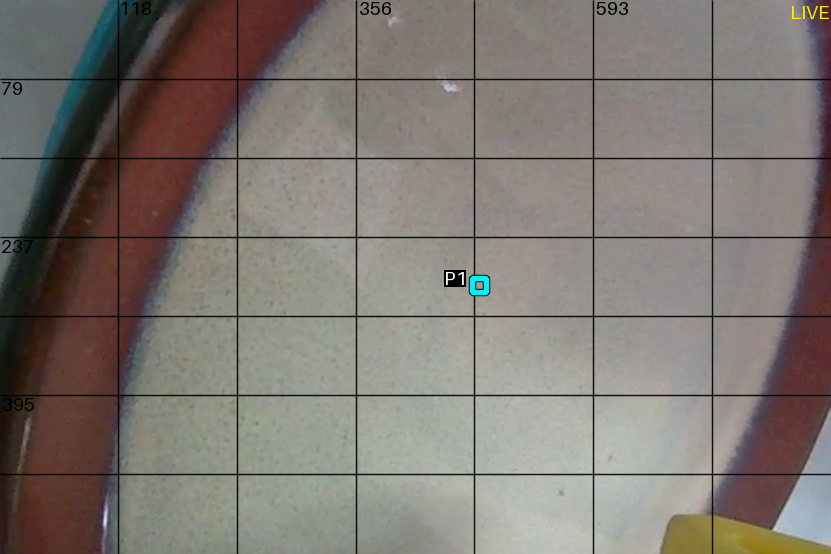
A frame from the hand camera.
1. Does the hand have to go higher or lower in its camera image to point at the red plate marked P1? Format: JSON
{"value": "up"}
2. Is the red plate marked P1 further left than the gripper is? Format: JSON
{"value": false}
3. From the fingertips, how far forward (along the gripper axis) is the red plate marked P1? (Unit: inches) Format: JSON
{"value_in": 2.1}
